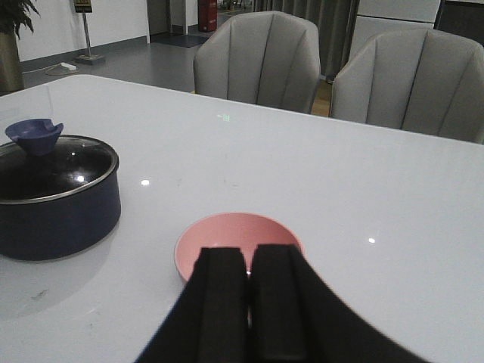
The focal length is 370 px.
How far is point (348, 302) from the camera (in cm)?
40.8
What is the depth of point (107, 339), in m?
0.36
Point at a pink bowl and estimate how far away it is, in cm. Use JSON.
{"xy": [244, 231], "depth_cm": 43.9}
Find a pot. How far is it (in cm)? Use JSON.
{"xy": [61, 204], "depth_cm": 41.1}
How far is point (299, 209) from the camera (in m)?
0.56
